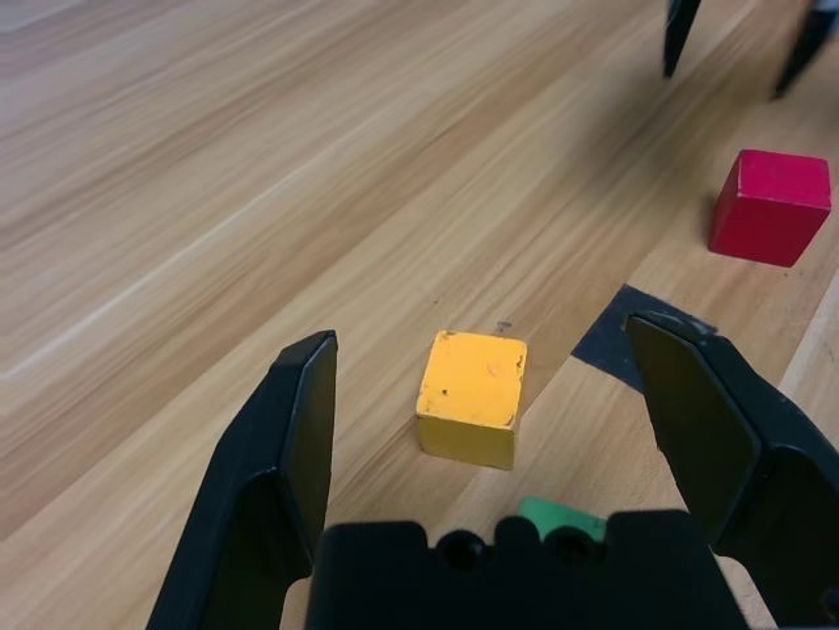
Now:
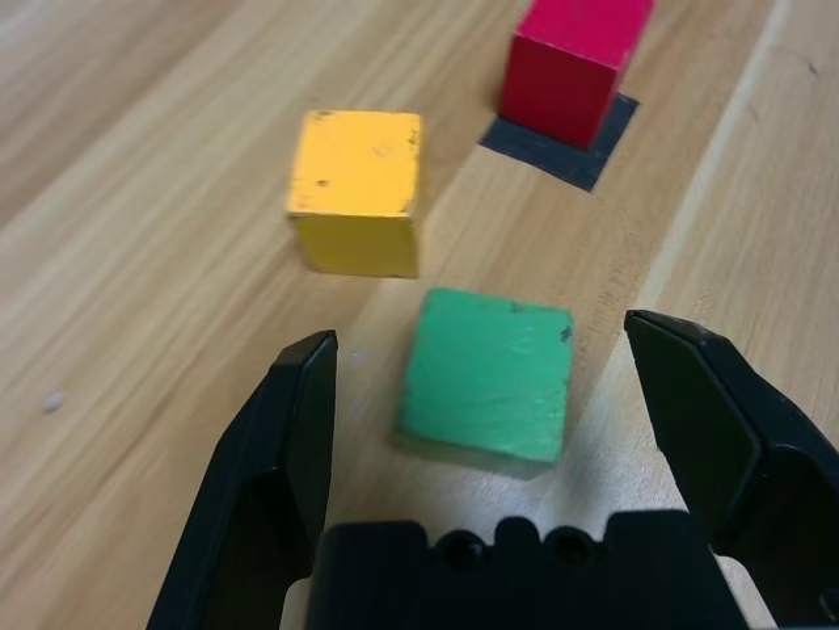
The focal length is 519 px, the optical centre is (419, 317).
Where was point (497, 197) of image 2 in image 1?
[585, 404]
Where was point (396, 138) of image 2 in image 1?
[506, 361]
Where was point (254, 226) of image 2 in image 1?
[380, 406]
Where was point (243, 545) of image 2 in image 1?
on the gripper
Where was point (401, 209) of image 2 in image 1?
[506, 422]
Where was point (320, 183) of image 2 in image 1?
[443, 392]
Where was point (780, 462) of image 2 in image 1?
on the gripper
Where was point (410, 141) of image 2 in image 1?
[518, 364]
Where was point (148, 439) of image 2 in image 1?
hidden
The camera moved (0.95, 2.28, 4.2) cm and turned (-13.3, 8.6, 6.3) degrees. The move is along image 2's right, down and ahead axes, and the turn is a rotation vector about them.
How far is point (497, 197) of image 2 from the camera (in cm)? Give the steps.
Same point in image 1: (585, 404)
Lens distortion: small
Without the rotation = (585, 404) rotated by (13.3, -8.6, -6.3) degrees = (503, 268)
Parallax in y = 268 − 197 = 71 px
Pixels from centre = 268 − 317 = -49 px
Depth = (focal length × move down − pixels from centre × move ahead) ÷ parallax = (519 × 2.28 − (-49) × 4.2) ÷ 71 = (1183.32 − (-205.8)) ÷ 71 = 1389.12 ÷ 71 = 19.6 cm
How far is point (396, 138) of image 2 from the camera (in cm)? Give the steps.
Same point in image 1: (506, 361)
Lens distortion: small
Without the rotation = (506, 361) rotated by (13.3, -8.6, -6.3) degrees = (425, 235)
Parallax in y = 235 − 138 = 97 px
Pixels from centre = 235 − 317 = -82 px
Depth = (focal length × move down − pixels from centre × move ahead) ÷ parallax = (519 × 2.28 − (-82) × 4.2) ÷ 97 = (1183.32 − (-344.4)) ÷ 97 = 1527.72 ÷ 97 = 15.7 cm
